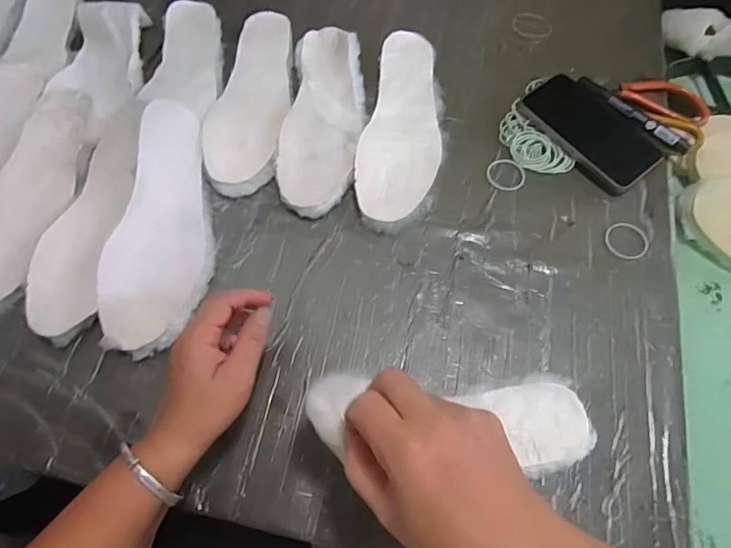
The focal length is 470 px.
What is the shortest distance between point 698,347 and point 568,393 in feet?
0.675

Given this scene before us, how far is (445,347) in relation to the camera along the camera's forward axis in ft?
1.467

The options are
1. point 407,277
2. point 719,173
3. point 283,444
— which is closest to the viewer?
point 283,444

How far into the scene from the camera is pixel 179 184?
0.493 meters

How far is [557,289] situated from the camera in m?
0.468

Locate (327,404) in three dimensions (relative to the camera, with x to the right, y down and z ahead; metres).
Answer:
(-0.025, 0.086, 0.308)

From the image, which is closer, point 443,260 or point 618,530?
point 618,530

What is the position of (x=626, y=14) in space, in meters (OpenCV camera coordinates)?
(0.344, -0.342, 0.616)

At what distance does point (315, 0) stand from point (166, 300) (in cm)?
47.1

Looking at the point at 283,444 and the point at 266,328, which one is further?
the point at 283,444

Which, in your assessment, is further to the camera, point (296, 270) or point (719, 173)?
point (719, 173)

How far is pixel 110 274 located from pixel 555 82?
0.528 meters

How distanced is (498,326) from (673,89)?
0.377 m

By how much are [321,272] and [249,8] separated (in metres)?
0.407

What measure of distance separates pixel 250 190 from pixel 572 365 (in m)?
0.374

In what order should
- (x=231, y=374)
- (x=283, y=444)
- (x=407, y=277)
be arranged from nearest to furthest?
(x=231, y=374) < (x=283, y=444) < (x=407, y=277)

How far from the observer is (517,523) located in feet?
0.731

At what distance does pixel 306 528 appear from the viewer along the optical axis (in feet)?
1.254

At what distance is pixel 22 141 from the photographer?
1.659 feet

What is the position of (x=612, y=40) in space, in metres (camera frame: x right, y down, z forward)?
(0.317, -0.300, 0.599)

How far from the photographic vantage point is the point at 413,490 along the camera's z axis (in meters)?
0.225

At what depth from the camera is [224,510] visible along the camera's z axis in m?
0.386

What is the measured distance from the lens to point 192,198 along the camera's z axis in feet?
1.613
